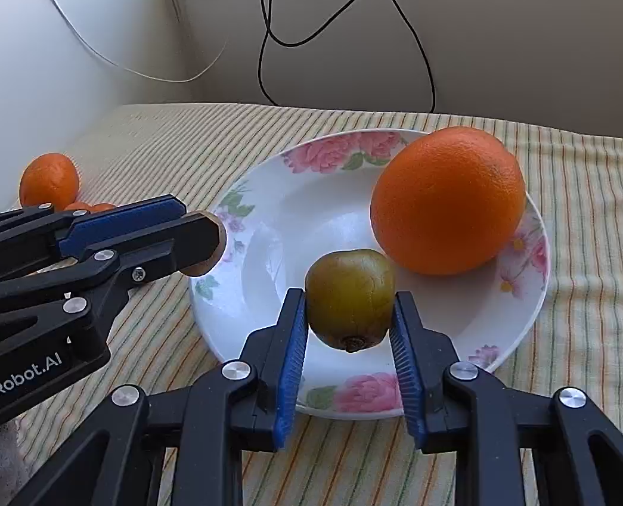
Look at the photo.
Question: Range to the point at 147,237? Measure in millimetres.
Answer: ~114 millimetres

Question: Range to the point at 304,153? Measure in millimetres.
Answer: ~225 millimetres

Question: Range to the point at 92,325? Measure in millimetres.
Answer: ~80 millimetres

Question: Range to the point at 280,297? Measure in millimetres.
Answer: ~186 millimetres

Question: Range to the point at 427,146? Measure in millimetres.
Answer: ~142 millimetres

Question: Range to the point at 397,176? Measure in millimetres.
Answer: ~149 millimetres

